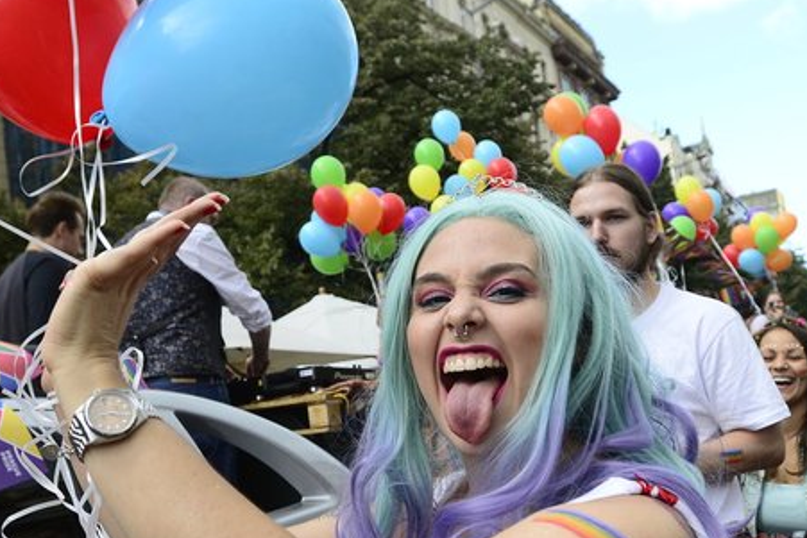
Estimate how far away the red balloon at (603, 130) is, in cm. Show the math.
Edges: (607, 104), (607, 156)
Physical size ≈ 35.1 cm
Size in pixels = 156 − 104 = 52 px
Focal length ≈ 940 px
Distance = focal length × physical size ÷ size in pixels = 940 × 35.1 ÷ 52 = 634.5 cm
